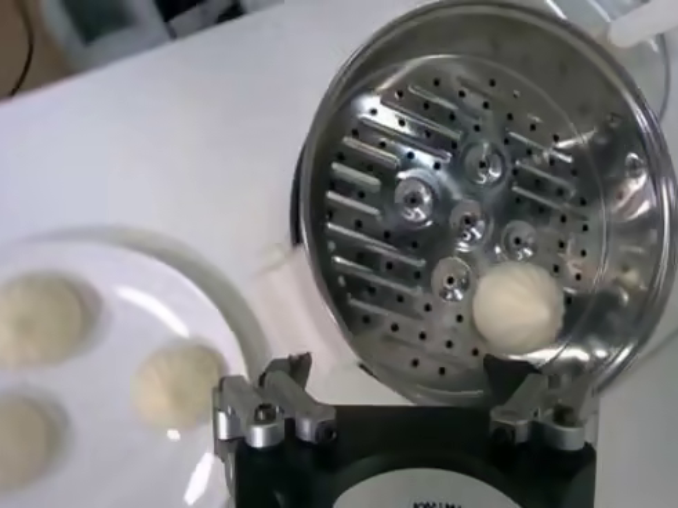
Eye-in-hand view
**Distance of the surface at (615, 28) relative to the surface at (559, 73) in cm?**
26.4 cm

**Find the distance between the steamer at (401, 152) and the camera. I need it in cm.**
37.2 cm

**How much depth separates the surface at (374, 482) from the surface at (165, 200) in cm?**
35.1 cm

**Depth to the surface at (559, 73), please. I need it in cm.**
37.1 cm

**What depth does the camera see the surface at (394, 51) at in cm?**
34.5 cm

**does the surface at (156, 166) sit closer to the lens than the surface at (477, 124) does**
no

